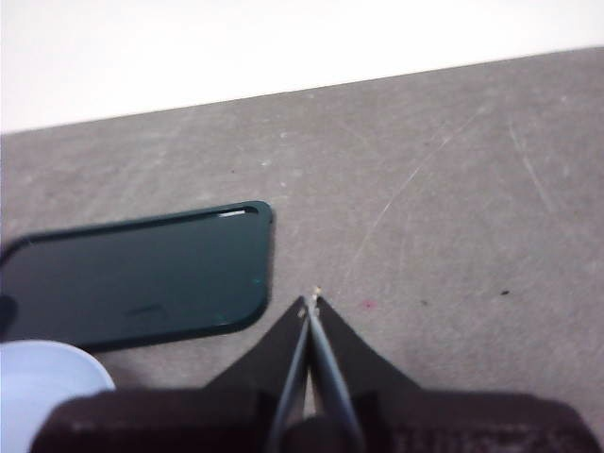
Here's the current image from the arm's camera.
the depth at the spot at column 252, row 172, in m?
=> Roughly 0.495 meters.
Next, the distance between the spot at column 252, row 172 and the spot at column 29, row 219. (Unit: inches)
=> Best guess: 9.9 inches.
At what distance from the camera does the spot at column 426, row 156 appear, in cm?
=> Estimated at 46.1 centimeters.
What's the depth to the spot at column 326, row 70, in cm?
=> Roughly 71.8 centimeters from the viewpoint.
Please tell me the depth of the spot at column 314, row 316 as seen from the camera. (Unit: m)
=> About 0.113 meters.
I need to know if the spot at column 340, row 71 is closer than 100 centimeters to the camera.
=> yep
